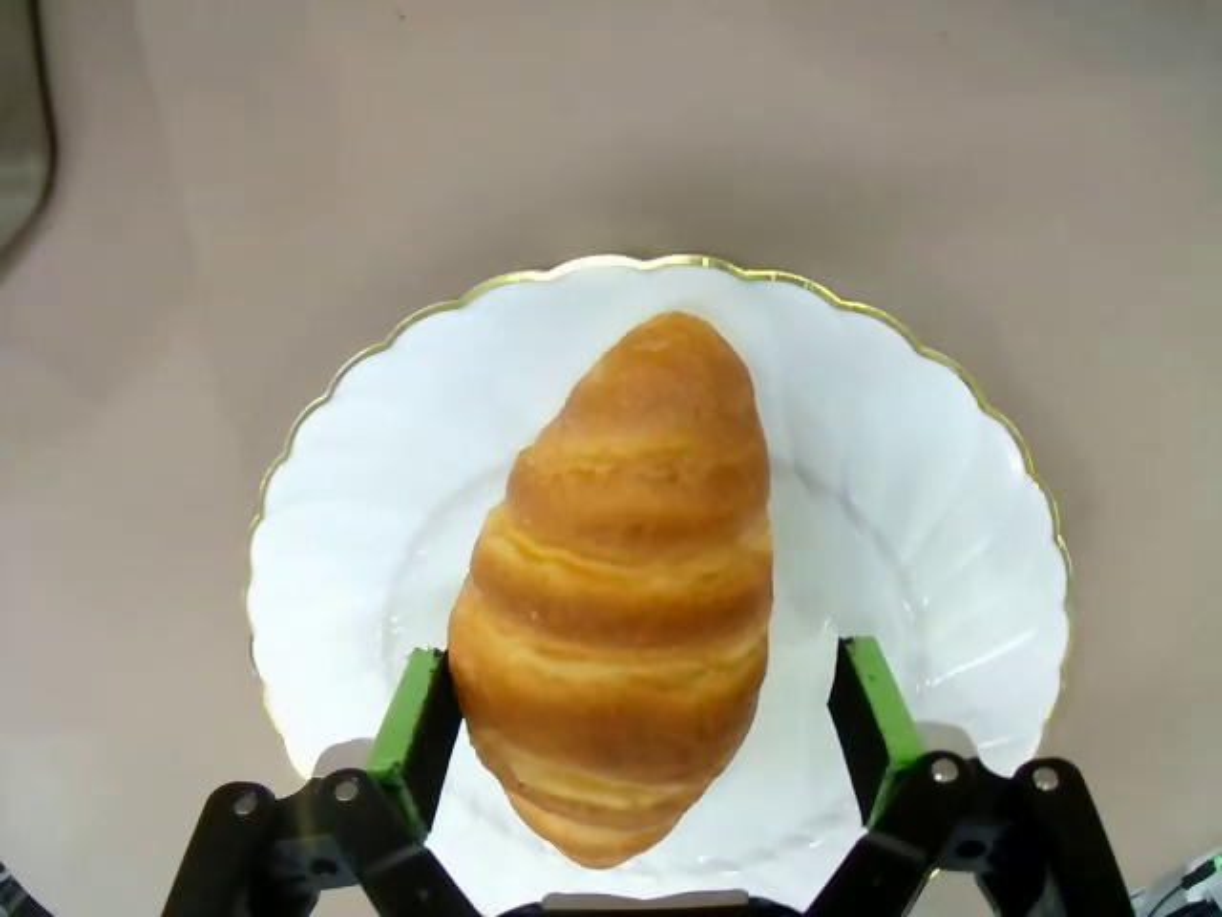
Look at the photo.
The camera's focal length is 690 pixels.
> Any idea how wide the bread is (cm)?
6.0 centimetres.
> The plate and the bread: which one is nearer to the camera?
The bread.
